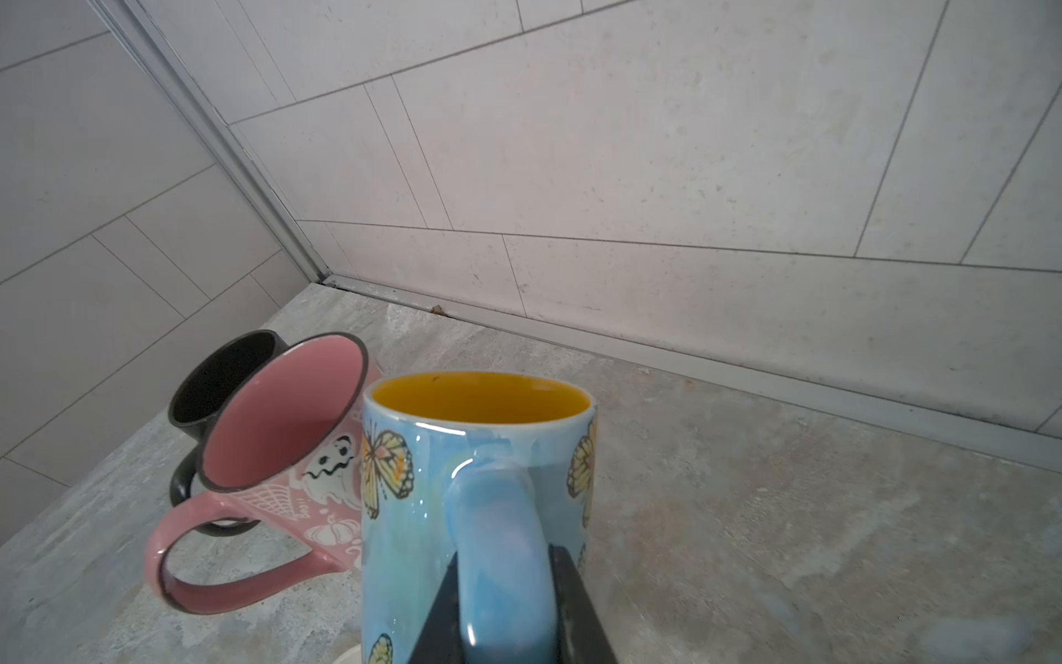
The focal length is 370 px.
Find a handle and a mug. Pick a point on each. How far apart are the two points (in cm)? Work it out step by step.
Handle: pixel (492, 517), depth ~ 7.9 cm
Mug: pixel (278, 452), depth ~ 20.6 cm
Difference across the image ~ 12.6 cm
Depth difference = 20.6 - 7.9 = 12.7 cm
Distance = sqrt(difference across the image**2 + depth difference**2) = sqrt(12.6**2 + 12.7**2) = 17.9 cm
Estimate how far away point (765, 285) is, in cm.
22.9
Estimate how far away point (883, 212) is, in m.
0.176
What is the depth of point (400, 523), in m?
0.105
